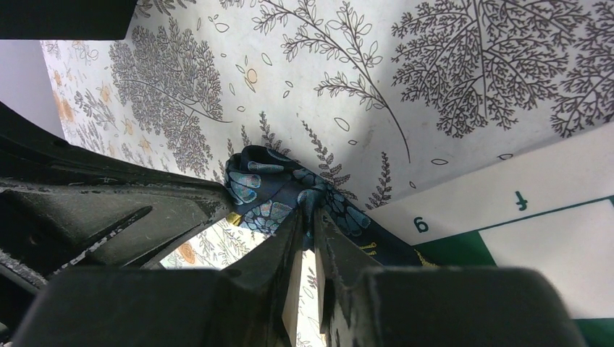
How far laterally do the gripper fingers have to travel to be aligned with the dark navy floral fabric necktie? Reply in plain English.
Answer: That's 0.016 metres left.
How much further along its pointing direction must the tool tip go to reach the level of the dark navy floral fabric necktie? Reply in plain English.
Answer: Roughly 0.011 metres.
